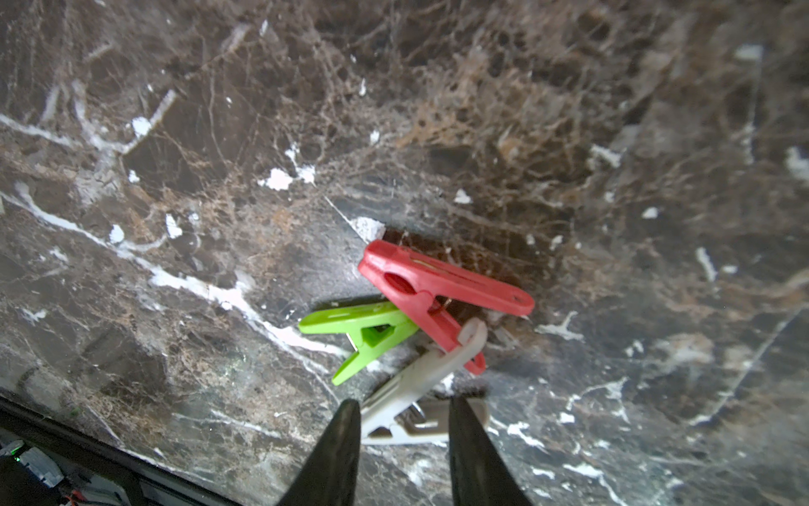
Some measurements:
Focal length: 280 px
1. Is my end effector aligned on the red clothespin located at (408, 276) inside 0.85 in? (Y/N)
N
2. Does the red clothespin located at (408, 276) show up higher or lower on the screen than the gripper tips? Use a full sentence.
The red clothespin located at (408, 276) is higher in the shot.
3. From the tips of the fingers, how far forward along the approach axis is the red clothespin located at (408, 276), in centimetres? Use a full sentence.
The forward offset of the red clothespin located at (408, 276) from the gripper's fingertips along the tool axis is 1.5 cm.
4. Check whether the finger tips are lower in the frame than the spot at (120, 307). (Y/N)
Y.
